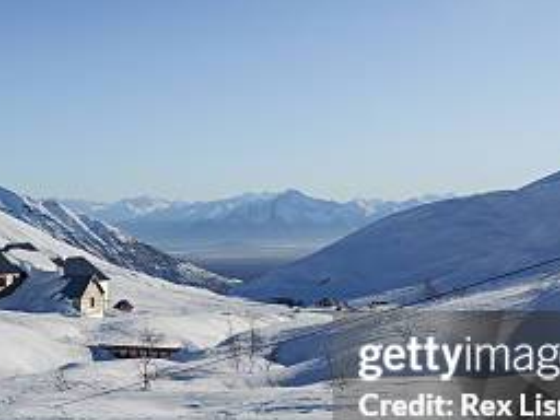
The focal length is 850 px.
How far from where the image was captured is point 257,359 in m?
45.7

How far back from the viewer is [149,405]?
2989 cm

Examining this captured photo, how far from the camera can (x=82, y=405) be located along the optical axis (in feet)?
97.3

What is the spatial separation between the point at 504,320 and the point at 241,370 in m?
12.7

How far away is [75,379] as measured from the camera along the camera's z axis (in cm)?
3677

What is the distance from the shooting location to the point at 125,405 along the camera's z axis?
97.0 ft

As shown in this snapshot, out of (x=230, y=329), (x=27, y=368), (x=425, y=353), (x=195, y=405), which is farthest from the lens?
(x=230, y=329)

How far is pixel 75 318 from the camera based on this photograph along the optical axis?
6384 cm

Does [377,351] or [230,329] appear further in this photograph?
[230,329]

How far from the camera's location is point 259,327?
6615 cm

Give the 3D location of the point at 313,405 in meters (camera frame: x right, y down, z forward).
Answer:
(1.03, 6.09, 26.34)

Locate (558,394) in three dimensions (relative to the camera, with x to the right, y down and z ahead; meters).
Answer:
(9.03, 6.04, 28.27)

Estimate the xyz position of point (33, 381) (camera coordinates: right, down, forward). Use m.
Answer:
(-11.01, 7.69, 36.95)

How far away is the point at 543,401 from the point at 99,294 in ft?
171

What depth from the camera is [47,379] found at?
3722 centimetres

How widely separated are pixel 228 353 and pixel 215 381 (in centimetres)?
950

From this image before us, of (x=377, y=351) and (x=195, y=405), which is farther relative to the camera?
(x=377, y=351)

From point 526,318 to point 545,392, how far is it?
11.6 m

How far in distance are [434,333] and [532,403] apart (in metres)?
13.0

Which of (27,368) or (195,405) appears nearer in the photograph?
(195,405)

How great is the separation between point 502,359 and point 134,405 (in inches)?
566

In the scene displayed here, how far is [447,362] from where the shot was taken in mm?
33961

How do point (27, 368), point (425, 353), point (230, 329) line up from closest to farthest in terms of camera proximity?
point (425, 353), point (27, 368), point (230, 329)
